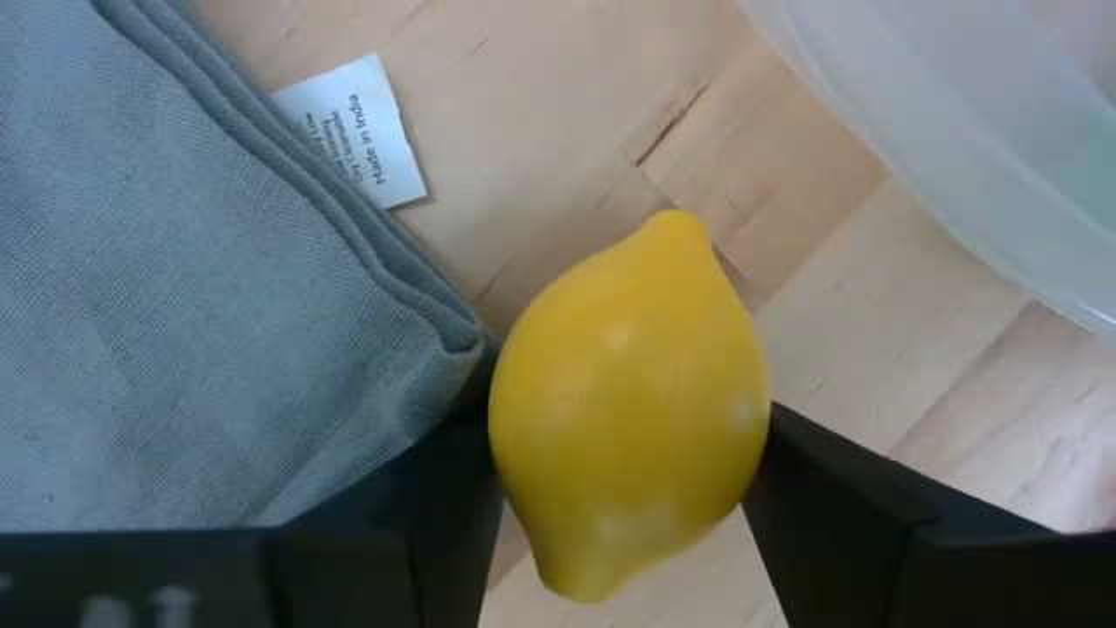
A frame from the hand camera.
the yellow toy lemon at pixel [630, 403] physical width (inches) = 1.6
